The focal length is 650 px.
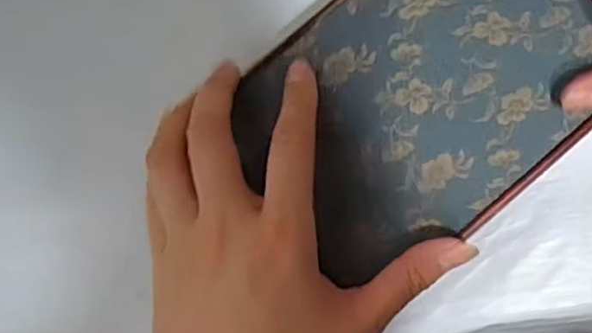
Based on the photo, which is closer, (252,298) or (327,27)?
(252,298)

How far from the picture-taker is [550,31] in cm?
29.1

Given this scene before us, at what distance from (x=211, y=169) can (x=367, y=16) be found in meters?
0.10

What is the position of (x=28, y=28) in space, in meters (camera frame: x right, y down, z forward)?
(-0.131, -0.071, 0.360)

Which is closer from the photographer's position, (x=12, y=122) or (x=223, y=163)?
(x=223, y=163)

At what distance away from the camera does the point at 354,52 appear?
12.11 inches

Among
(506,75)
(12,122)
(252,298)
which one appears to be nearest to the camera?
(252,298)

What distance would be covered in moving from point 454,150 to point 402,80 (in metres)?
0.04

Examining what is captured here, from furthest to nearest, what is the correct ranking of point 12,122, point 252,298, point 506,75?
1. point 12,122
2. point 506,75
3. point 252,298

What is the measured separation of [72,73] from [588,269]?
0.937 feet

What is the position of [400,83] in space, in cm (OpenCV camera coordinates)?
(5.1, -4.0, 30.4)

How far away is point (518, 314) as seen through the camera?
0.32 m

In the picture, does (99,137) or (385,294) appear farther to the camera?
(99,137)

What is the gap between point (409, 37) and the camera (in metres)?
0.30

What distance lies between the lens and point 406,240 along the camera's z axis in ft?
0.99

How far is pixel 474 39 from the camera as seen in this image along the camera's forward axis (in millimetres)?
298

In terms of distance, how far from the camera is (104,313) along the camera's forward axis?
37.4 cm

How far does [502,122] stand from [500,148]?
0.01m

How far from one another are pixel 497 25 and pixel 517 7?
0.01 metres

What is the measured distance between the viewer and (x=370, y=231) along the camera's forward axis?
0.991ft

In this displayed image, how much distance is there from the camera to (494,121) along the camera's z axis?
11.60 inches

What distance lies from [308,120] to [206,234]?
0.06m

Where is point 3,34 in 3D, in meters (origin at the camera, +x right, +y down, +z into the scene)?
(-0.143, -0.068, 0.361)
